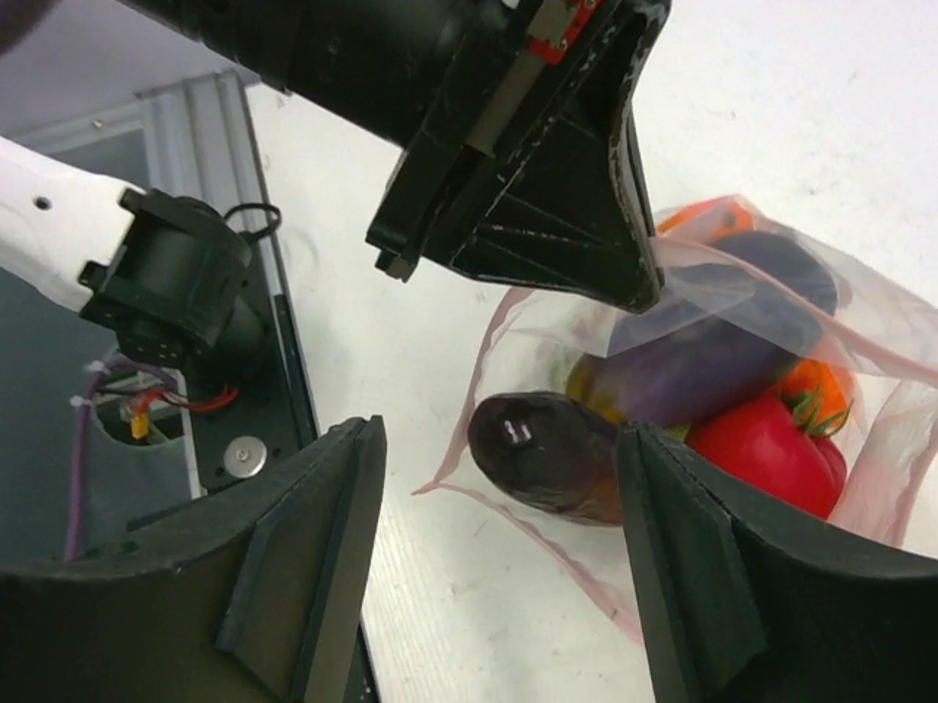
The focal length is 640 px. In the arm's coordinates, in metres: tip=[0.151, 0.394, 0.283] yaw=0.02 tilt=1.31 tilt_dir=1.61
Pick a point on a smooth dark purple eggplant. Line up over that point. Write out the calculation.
Smooth dark purple eggplant: pixel (540, 438)
Where the gripper would land: (516, 501)
Error right in the picture ≈ 0.009 m
Error up in the picture ≈ 0.019 m
Picture right, in the arm's axes = (cos(yaw), sin(yaw)) = (cos(0.02), sin(0.02)) = (1.000, 0.020)
Picture up, in the arm's axes = (-sin(yaw), cos(yaw)) = (-0.020, 1.000)
Move = error right × picture right + error up × picture up = 0.009 × (1.000, 0.020) + 0.019 × (-0.020, 1.000) = (0.009, 0.019) m
Goal = tip + move = (0.151, 0.394) + (0.009, 0.019) = (0.160, 0.413) m
Distance to move = √(0.009² + 0.019²) = 0.021 m
Lined up already (within 0.02 m)? 0.021 ≥ 0.02, so no
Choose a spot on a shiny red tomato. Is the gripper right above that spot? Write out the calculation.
Shiny red tomato: pixel (751, 440)
Where the gripper would land: (516, 501)
Error right in the picture ≈ 0.106 m
Error up in the picture ≈ 0.041 m
Picture right, in the arm's axes = (cos(yaw), sin(yaw)) = (cos(0.02), sin(0.02)) = (1.000, 0.020)
Picture up, in the arm's axes = (-sin(yaw), cos(yaw)) = (-0.020, 1.000)
Move = error right × picture right + error up × picture up = 0.106 × (1.000, 0.020) + 0.041 × (-0.020, 1.000) = (0.105, 0.043) m
Goal = tip + move = (0.151, 0.394) + (0.105, 0.043) = (0.256, 0.437) m
Distance to move = √(0.105² + 0.043²) = 0.113 m
Lined up (within 0.02 m)? 0.113 ≥ 0.02, so no
